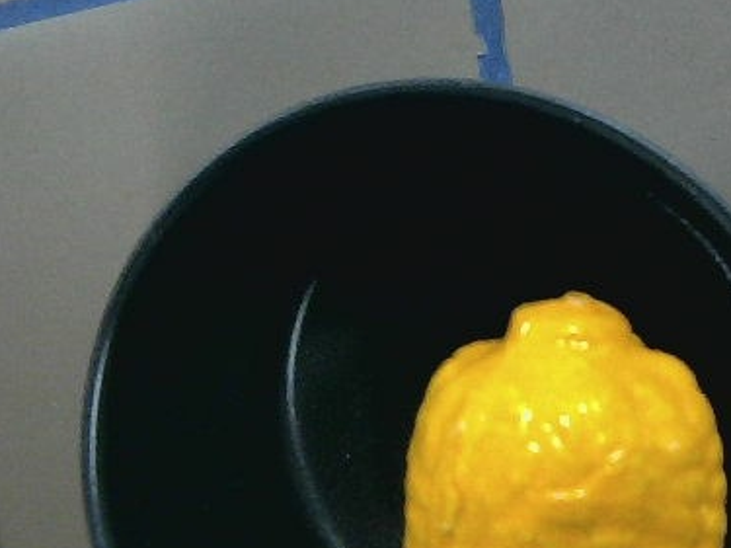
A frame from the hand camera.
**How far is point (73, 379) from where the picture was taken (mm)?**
346 millimeters

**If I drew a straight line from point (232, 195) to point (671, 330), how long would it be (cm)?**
12.9 centimeters

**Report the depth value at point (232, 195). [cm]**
23.6 centimeters

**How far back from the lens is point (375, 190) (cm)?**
26.5 centimeters

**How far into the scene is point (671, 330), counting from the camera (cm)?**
25.6 centimeters

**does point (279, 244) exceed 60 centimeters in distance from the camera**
no

